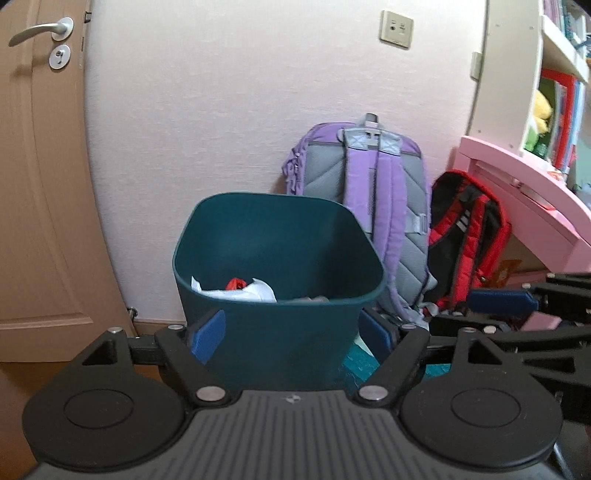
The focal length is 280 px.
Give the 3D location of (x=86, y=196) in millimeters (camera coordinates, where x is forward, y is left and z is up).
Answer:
(474, 451, 111)

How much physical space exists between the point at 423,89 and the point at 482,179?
269 mm

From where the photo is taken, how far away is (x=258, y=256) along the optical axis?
0.445m

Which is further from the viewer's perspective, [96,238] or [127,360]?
[96,238]

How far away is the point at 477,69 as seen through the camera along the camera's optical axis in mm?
499

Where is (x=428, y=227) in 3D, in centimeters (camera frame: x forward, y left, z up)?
(56.6, -30.5, 4.4)

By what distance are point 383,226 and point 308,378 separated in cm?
33.4

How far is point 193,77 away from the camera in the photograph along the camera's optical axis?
0.473 metres

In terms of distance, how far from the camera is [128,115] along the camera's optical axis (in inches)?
19.09

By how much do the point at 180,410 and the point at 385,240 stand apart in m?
0.524

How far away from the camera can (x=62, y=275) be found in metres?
0.532

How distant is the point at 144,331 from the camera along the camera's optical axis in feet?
2.783

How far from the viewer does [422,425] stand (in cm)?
4.5

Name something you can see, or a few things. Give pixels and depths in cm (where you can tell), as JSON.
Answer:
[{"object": "brown door", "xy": [41, 147]}, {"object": "red backpack", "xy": [468, 237], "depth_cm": 53.4}, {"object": "pale wall", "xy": [221, 110], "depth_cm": 52.6}, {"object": "purple backpack", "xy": [373, 176], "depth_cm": 53.5}, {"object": "teal bin", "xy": [274, 325], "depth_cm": 23.7}, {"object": "pink desk", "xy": [516, 176], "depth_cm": 42.8}]

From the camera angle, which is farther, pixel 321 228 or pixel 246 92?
pixel 246 92

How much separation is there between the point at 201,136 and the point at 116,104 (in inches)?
8.87

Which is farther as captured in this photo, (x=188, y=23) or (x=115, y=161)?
(x=115, y=161)

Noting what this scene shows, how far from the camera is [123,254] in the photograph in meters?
0.679
